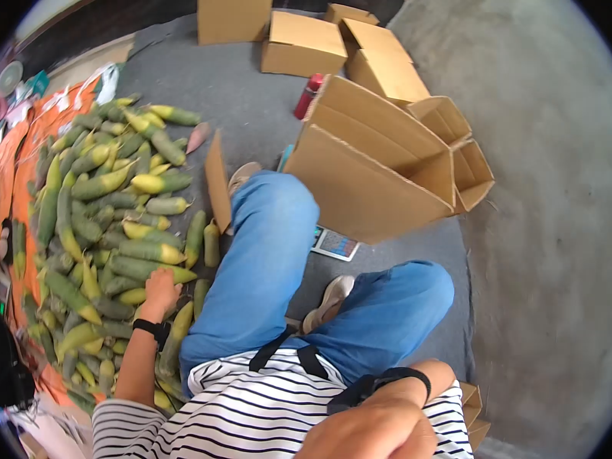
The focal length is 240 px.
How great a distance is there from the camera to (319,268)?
2.560 feet

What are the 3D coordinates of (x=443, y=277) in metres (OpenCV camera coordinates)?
(0.239, 0.081, 0.355)

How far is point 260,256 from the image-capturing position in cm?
31.3

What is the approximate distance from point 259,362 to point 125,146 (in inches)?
29.92

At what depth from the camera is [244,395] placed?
0.721ft

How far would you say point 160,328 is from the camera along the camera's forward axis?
1.215ft

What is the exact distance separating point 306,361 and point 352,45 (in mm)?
1237

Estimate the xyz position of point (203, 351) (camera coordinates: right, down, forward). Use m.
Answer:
(-0.177, 0.208, 0.335)

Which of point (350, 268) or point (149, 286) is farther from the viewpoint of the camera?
point (350, 268)

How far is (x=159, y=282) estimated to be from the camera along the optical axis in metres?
0.427

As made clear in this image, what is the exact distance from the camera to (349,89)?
0.445m

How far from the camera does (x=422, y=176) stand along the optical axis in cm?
57.1

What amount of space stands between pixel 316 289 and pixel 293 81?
0.864 metres

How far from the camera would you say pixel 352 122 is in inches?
20.73

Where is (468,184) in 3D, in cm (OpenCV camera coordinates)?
(65.0, -18.6, 77.1)

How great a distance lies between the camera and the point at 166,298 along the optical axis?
0.402 metres

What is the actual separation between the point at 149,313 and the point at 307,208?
0.355 meters

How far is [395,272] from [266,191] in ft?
0.888

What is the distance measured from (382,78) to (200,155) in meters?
0.800

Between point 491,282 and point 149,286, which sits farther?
point 491,282
